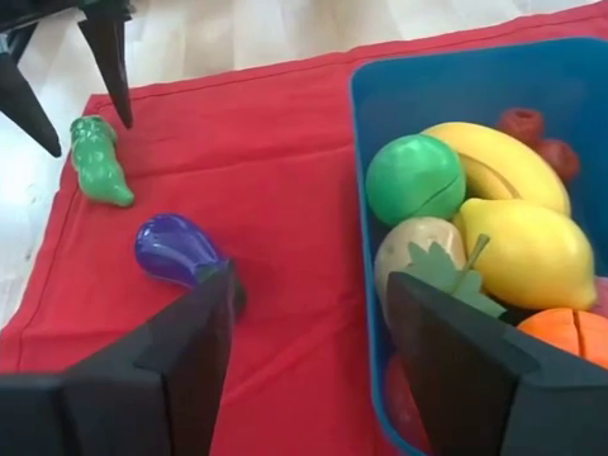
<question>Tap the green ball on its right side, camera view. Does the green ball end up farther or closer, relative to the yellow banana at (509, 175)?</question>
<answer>farther</answer>
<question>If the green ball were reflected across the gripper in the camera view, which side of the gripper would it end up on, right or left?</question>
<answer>left</answer>
